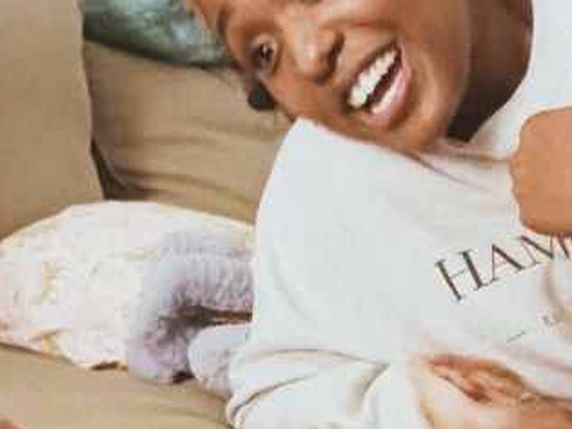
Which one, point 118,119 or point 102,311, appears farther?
point 118,119

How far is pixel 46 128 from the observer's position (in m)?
1.32

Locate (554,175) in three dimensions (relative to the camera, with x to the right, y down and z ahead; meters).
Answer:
(0.16, -0.02, 0.77)

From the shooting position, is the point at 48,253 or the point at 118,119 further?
the point at 118,119

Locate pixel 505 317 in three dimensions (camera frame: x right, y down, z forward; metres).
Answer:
(0.15, 0.07, 0.86)

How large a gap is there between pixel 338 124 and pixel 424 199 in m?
0.08

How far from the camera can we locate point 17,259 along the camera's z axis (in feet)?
3.95

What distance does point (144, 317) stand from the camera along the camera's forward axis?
1118 mm

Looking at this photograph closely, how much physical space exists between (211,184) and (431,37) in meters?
0.68

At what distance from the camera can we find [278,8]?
0.83 metres

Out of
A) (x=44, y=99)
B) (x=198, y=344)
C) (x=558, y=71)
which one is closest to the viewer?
(x=558, y=71)

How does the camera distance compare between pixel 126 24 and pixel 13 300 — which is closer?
pixel 13 300

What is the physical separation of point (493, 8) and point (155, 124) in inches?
26.2

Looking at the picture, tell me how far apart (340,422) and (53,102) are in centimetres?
60

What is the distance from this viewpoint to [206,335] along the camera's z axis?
3.66 feet

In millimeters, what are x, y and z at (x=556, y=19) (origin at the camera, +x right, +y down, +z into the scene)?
(184, -133, 874)

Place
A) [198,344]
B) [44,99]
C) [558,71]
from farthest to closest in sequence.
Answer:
[44,99] > [198,344] > [558,71]

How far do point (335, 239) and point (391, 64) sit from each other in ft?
0.56

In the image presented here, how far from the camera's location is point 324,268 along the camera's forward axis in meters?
0.96

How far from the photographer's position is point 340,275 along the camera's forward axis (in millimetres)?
948

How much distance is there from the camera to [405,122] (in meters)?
0.86

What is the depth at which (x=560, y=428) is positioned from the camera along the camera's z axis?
2.61 ft

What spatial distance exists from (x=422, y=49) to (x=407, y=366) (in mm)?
214
